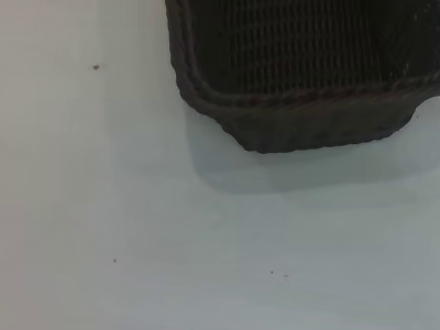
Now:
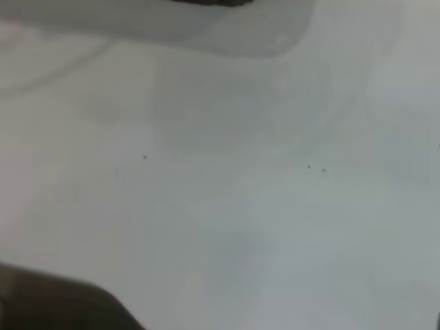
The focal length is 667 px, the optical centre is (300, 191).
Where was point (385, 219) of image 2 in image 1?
[343, 324]
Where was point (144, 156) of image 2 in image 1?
[114, 260]
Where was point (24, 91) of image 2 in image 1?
[4, 197]
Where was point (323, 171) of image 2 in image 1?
[286, 277]
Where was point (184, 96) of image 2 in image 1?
[156, 205]
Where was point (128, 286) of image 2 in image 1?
out of view
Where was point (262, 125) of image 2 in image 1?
[229, 234]
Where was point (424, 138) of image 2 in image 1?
[379, 249]
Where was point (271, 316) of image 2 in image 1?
out of view
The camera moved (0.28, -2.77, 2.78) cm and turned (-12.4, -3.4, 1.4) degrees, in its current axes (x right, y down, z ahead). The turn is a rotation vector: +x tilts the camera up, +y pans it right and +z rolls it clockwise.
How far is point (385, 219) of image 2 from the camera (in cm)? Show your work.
In image 1: (343, 324)
Lens distortion: small
With the camera's turn undone = (343, 324) rotated by (12.4, 3.4, -1.4) degrees = (383, 177)
Shift in y = 177 - 219 = -42 px
Pixels from centre = 177 - 191 = -14 px
Depth = (focal length × move down - pixels from centre × move ahead) / shift = (667 × (-2.77) - (-14) × 2.78) / (-42) = (-1847.59 - (-38.92)) / (-42) = -1808.67 / (-42) = 43.1 cm
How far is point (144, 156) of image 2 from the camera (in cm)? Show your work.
In image 1: (114, 260)
Lens distortion: small
With the camera's turn undone = (114, 260) rotated by (12.4, 3.4, -1.4) degrees = (156, 119)
Shift in y = 119 - 156 = -37 px
Pixels from centre = 119 - 191 = -72 px
Depth = (focal length × move down - pixels from centre × move ahead) / shift = (667 × (-2.77) - (-72) × 2.78) / (-37) = (-1847.59 - (-200.16)) / (-37) = -1647.43 / (-37) = 44.5 cm
